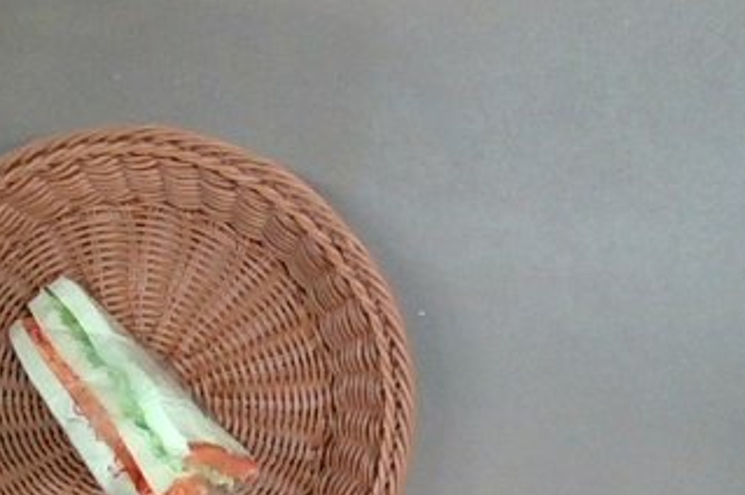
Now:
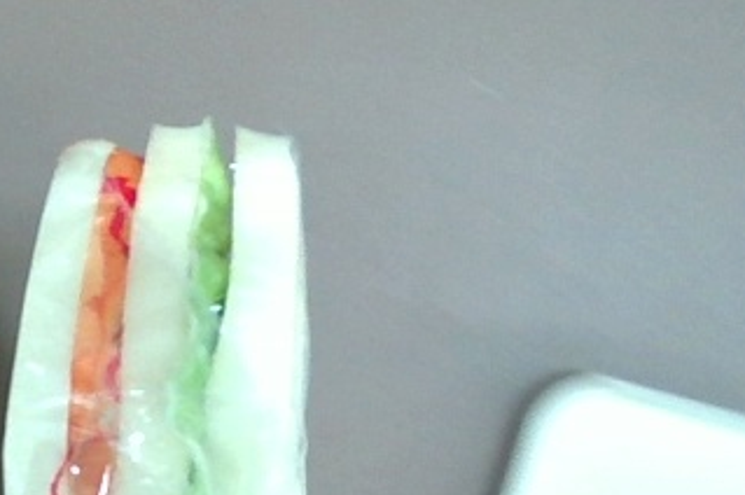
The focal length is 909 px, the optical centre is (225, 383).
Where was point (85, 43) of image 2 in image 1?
out of view
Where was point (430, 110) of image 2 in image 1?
out of view
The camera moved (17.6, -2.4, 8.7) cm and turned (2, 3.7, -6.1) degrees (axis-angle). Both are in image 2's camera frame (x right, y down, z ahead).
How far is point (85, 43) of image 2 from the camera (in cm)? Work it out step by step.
Same point in image 1: out of view, so can't triangulate
Depth by eye: about 40.6 cm
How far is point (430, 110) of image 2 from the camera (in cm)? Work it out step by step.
Same point in image 1: out of view, so can't triangulate
Depth by eye: about 41.3 cm
